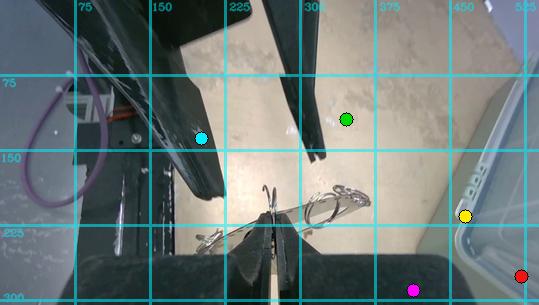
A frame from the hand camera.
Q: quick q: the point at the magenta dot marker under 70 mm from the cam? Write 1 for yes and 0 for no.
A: 1
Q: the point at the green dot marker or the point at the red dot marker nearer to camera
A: The point at the red dot marker
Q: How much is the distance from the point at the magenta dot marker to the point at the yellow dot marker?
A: About 352 mm
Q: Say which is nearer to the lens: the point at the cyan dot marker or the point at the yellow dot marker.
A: The point at the cyan dot marker
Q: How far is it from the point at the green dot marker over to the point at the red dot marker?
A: About 304 mm
